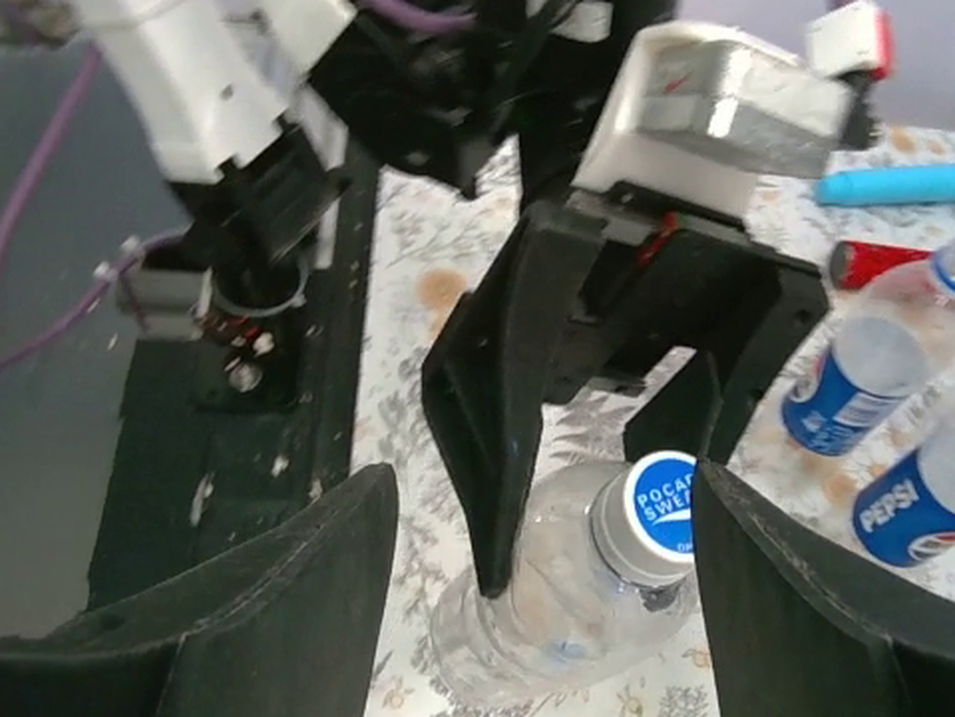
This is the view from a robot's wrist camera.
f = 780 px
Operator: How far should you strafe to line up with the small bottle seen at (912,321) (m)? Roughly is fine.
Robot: 0.19 m to the right.
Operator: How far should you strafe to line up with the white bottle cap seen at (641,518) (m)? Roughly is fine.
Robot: 0.02 m to the right.
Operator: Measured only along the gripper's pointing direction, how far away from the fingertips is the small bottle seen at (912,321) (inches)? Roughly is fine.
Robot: 8 in.
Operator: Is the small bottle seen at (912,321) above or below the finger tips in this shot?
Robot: Above.
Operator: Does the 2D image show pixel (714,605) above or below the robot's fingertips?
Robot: Below.
